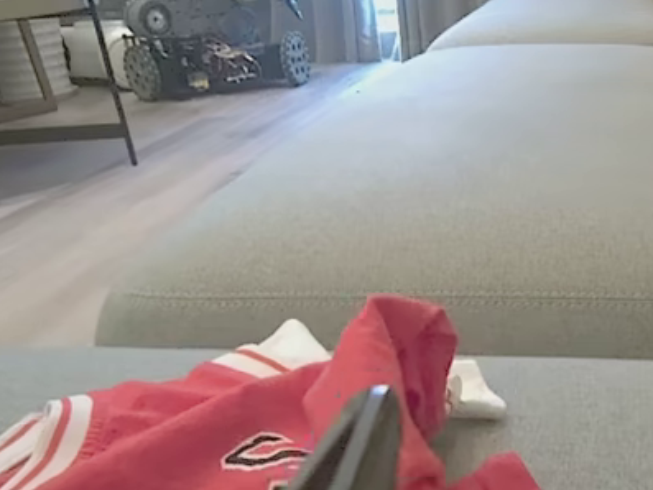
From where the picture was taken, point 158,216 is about 2046 mm away.
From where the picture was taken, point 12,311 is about 1607 mm away.
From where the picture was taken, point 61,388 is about 459 mm away.
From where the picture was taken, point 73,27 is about 3798 mm away.
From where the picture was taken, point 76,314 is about 1555 mm away.
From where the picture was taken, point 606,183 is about 707 mm away.
